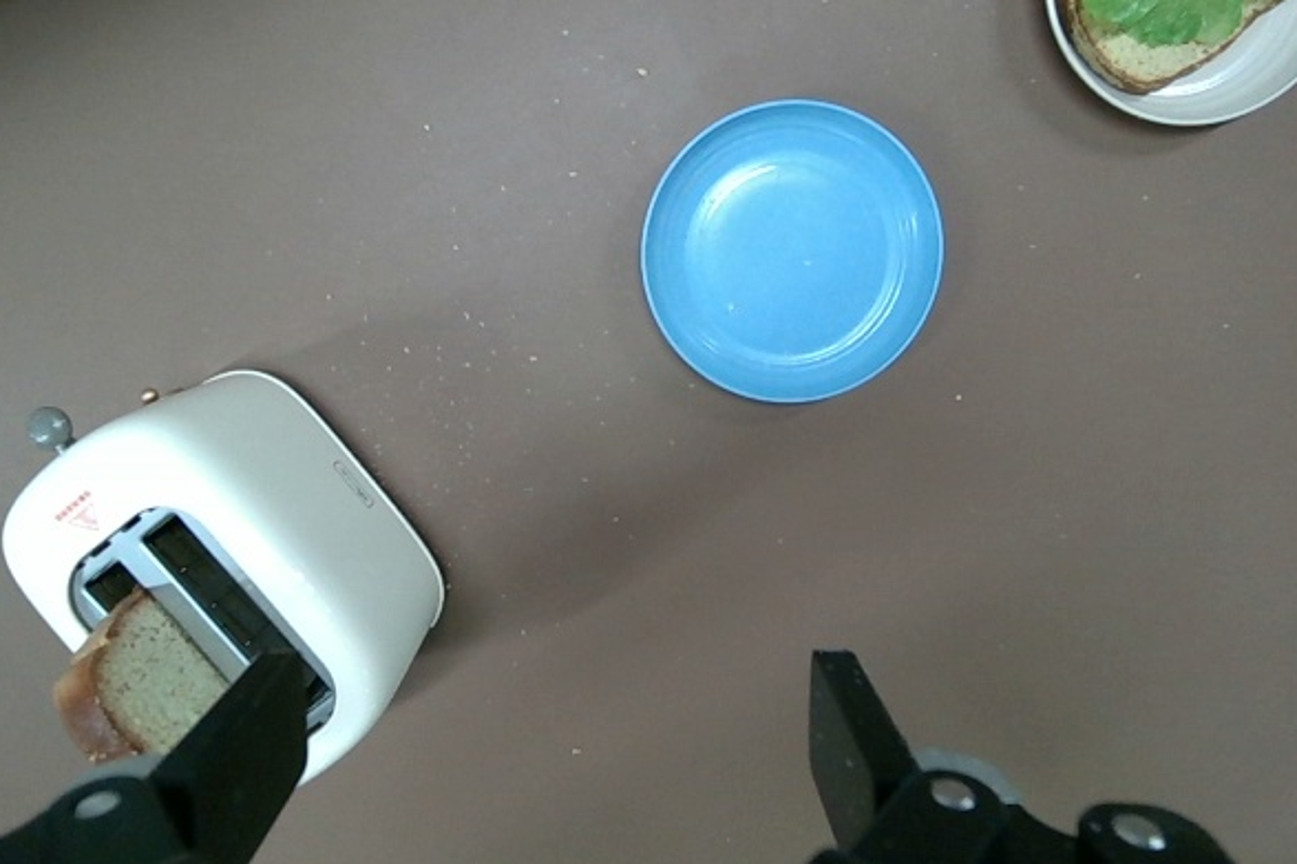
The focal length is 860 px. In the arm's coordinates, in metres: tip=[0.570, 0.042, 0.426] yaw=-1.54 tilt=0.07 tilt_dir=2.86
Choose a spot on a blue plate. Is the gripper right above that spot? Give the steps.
Blue plate: at (792, 248)
Going straight down, the gripper lands at: (613, 340)
Error right in the image: about 0.121 m
Error up in the image: about 0.061 m
Image right, in the arm's axes = (cos(yaw), sin(yaw)) = (cos(-1.54), sin(-1.54)) = (0.031, -1.000)
Image up, in the arm's axes = (-sin(yaw), cos(yaw)) = (1.000, 0.031)
Move = error right * image right + error up * image up = 0.121 * (0.031, -1.000) + 0.061 * (1.000, 0.031) = (0.065, -0.119) m
New position = tip + move = (0.570, 0.042) + (0.065, -0.119) = (0.635, -0.077) m
Length of the move = sqrt(0.065^2 + (-0.119)^2) = 0.136 m
Lined up (within 0.02 m)? 0.136 >= 0.02, so no
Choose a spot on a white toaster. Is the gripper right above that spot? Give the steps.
White toaster: at (255, 469)
Going straight down, the gripper lands at: (613, 340)
Error right in the image: about -0.200 m
Error up in the image: about -0.051 m
Image right, in the arm's axes = (cos(yaw), sin(yaw)) = (cos(-1.54), sin(-1.54)) = (0.031, -1.000)
Image up, in the arm's axes = (-sin(yaw), cos(yaw)) = (1.000, 0.031)
Move = error right * image right + error up * image up = -0.200 * (0.031, -1.000) + (-0.051) * (1.000, 0.031) = (-0.057, 0.198) m
New position = tip + move = (0.570, 0.042) + (-0.057, 0.198) = (0.513, 0.240) m
Length of the move = sqrt((-0.057)^2 + 0.198^2) = 0.206 m
Lined up (within 0.02 m)? 0.206 >= 0.02, so no
